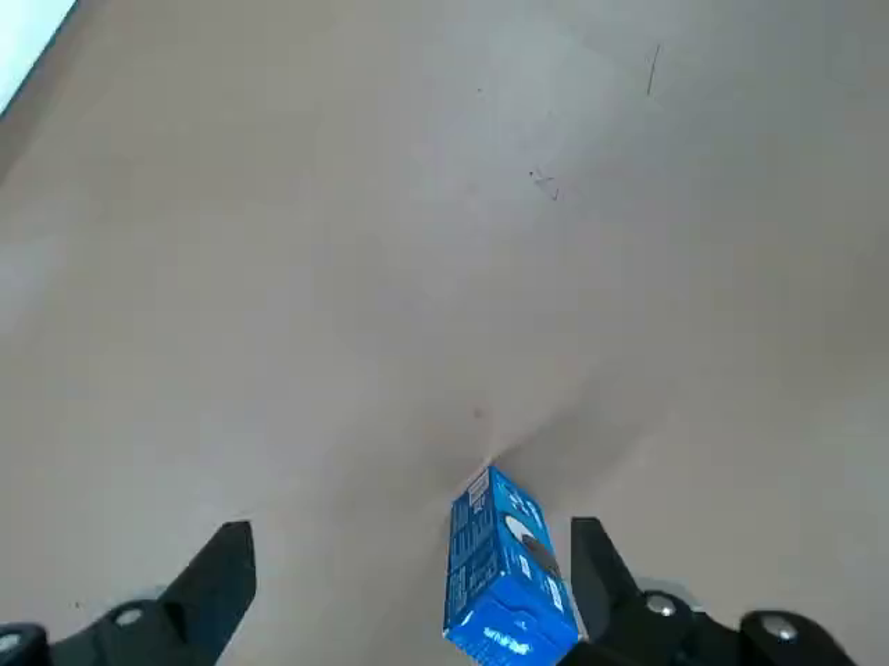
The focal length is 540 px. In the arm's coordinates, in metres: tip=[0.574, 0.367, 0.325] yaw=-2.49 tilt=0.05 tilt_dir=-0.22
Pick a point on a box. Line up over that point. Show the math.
Box: pixel (507, 607)
Where the gripper would land: (448, 368)
Error right in the image ≈ 0.038 m
Error up in the image ≈ -0.112 m
Image right, in the arm's axes = (cos(yaw), sin(yaw)) = (cos(-2.49), sin(-2.49)) = (-0.795, -0.606)
Image up, in the arm's axes = (-sin(yaw), cos(yaw)) = (0.606, -0.795)
Move = error right · image right + error up · image up = 0.038 · (-0.795, -0.606) + (-0.112) · (0.606, -0.795) = (-0.098, 0.066) m
New position = tip + move = (0.574, 0.367) + (-0.098, 0.066) = (0.476, 0.433) m
Length of the move = √((-0.098)² + 0.066²) = 0.118 m
Already lined up (within 0.02 m)? 0.118 ≥ 0.02, so no
